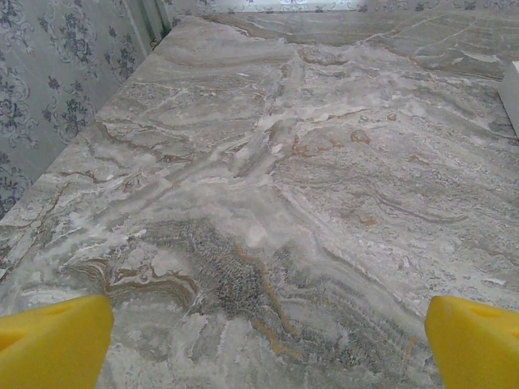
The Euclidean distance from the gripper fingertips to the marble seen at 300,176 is 13.3 centimeters.
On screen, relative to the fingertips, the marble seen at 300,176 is higher.
